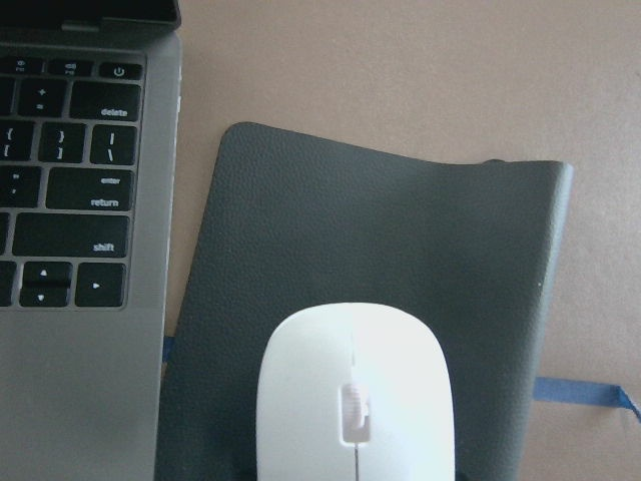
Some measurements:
Camera-to-point (x=365, y=351) range? Answer in cm. No need to be exact.
12 cm
Tell me the distance between the camera and point (x=511, y=445). Answer in cm. No need to be exact.
18 cm
Which lies at a shorter distance from the camera: point (x=42, y=316) or point (x=350, y=244)?
Point (x=42, y=316)
Point (x=141, y=265) — depth? Answer in cm. No need to be exact.
18 cm
How far back from the lens is point (x=210, y=204)? Answer in cm. No need to be exact.
20 cm
Tell me the distance between the camera and point (x=571, y=346). Answer in cm. No need to be exact.
21 cm
